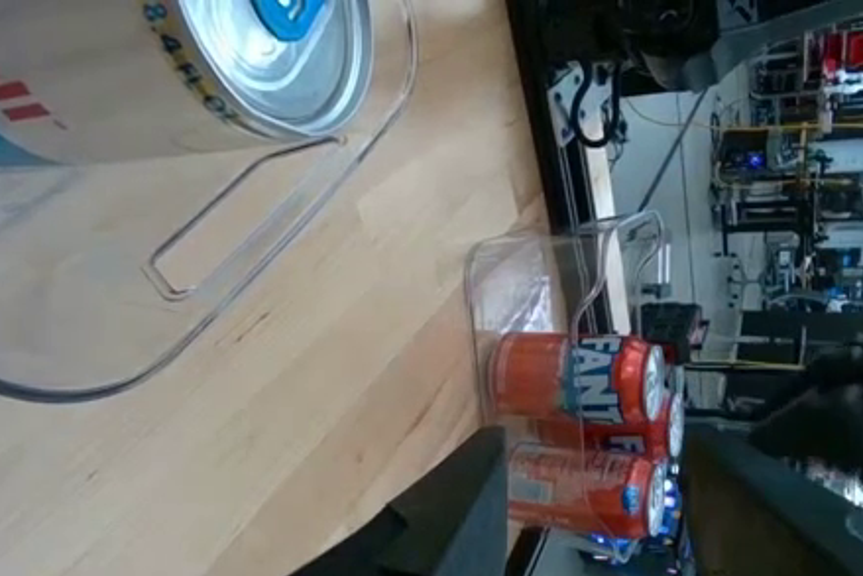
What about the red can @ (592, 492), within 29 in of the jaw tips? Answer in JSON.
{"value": true}
